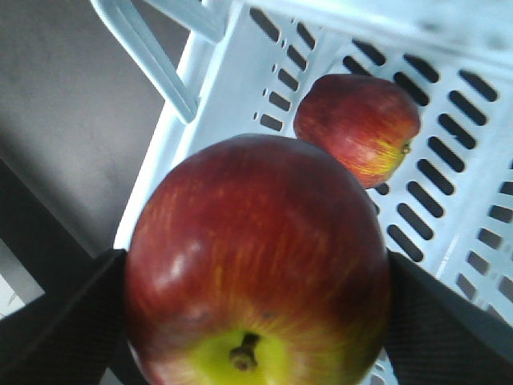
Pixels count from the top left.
### Answer down or up: on screen, which way is the basket at (255, 55) from the apple?
up

### would the basket at (255, 55) travel farther from the camera or closer to it on its way to the apple?
closer

